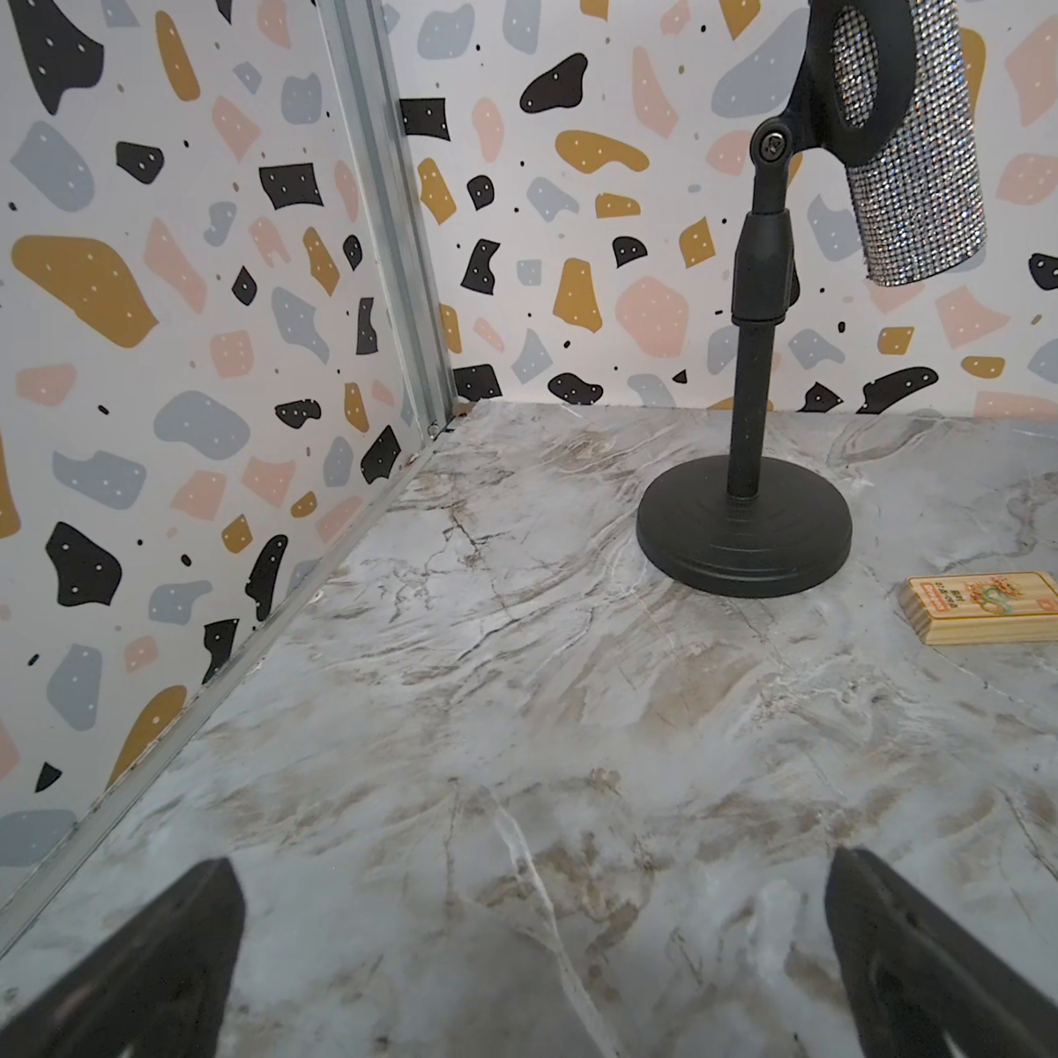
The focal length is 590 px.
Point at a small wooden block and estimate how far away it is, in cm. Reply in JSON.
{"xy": [979, 607], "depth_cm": 25.4}
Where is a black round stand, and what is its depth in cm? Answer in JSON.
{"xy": [768, 545], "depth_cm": 29.9}
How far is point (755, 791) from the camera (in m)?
0.218
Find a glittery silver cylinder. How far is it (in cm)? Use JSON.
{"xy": [914, 192], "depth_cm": 21.4}
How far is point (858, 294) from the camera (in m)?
0.420
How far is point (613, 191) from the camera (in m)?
0.430
